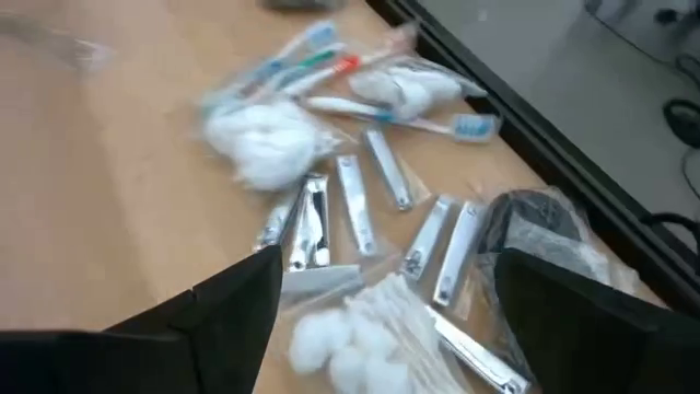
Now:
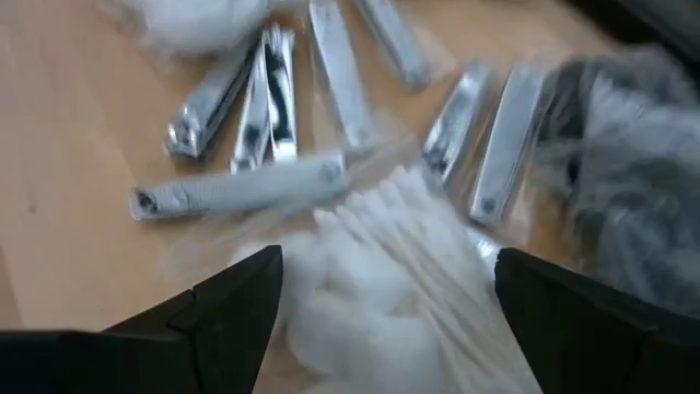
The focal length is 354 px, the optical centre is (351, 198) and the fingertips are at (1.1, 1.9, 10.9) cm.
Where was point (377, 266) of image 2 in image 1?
[379, 333]
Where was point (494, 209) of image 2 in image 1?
[448, 298]
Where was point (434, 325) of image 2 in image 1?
[410, 369]
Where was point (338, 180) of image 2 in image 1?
[356, 279]
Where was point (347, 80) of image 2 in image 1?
[360, 211]
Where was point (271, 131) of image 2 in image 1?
[315, 244]
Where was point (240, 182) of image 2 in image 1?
[297, 277]
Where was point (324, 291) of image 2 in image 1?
[349, 346]
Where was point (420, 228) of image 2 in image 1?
[403, 312]
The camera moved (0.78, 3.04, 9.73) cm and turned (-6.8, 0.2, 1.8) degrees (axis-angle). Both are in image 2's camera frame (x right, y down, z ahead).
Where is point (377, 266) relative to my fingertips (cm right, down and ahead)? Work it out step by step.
Same point in image 1: (379, 333)
Lens distortion: small, but the parallax is too slight for a reliable depth
Estimated depth ≈ 11.8 cm
Right of the camera = (x - centre x) · depth / focal length = (377 - 351) · 11.8 / 354 = 0.9 cm
Down from the camera = (y - centre y) · depth / focal length = (266 - 198) · 11.8 / 354 = 2.3 cm
Offset = (right, down, depth) - fingertips = (0.9, 2.3, 11.8) - (1.1, 1.9, 10.9) = (-0.2, 0.4, 0.9) cm
Is that point where the fingertips would close? maybe
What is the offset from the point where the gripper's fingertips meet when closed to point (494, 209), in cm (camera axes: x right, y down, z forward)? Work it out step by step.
Same point in image 1: (448, 298)
Lens distortion: small
Without the rotation = (448, 298) rotated by (6.8, -0.2, -1.8) degrees = (447, 251)
Disparity in x = 447 - 494 = -47 px
Pixels from centre = 447 - 351 = 96 px
Depth = (focal length · move right - pixels from centre · move ahead) / disparity = (354 · 0.78 - 96 · 9.73) / (-47) = (276.12 - 934.08) / (-47) = -657.96 / (-47) = 14.0 cm
Right of the camera = (x - centre x) · depth / focal length = (494 - 351) · 14.0 / 354 = 5.7 cm
Down from the camera = (y - centre y) · depth / focal length = (209 - 198) · 14.0 / 354 = 0.4 cm
Offset = (right, down, depth) - fingertips = (5.7, 0.4, 14.0) - (1.1, 1.9, 10.9) = (4.6, -1.5, 3.1) cm
Is that point where the fingertips would close? no
